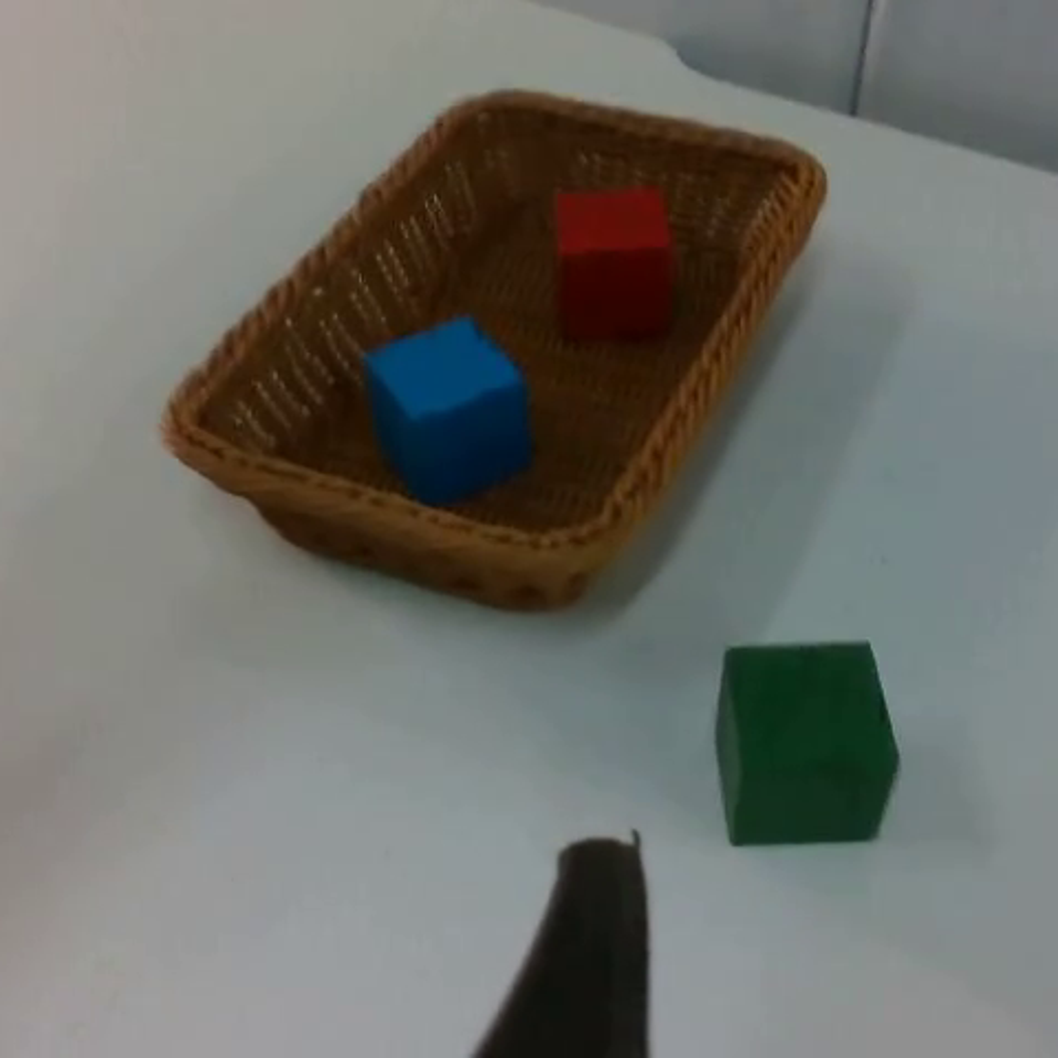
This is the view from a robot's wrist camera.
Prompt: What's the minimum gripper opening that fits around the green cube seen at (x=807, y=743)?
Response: 2.3 inches

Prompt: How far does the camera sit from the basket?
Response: 19.7 inches

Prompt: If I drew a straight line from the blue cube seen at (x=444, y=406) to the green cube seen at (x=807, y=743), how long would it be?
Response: 7.7 inches

